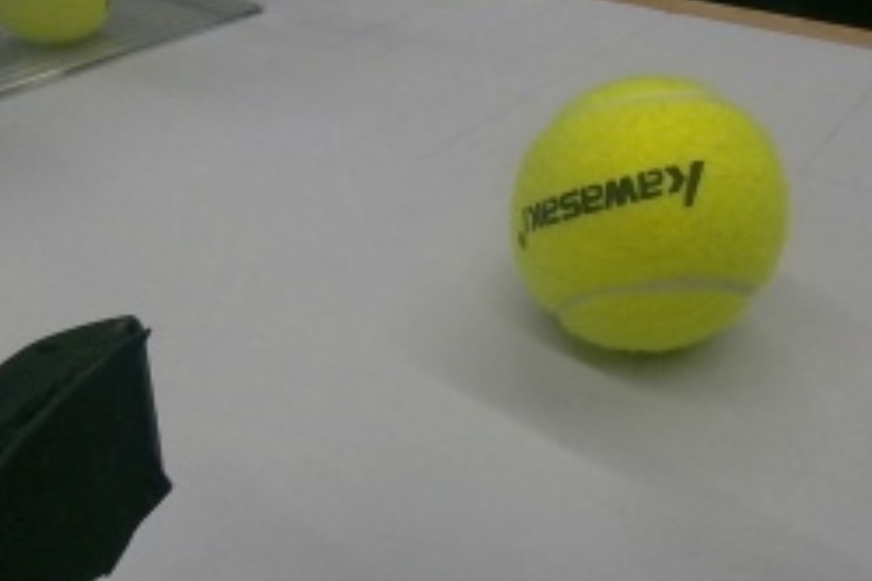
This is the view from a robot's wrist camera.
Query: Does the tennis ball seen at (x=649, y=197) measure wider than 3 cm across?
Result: yes
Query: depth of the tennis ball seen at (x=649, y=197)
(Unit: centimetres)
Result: 15.7 cm
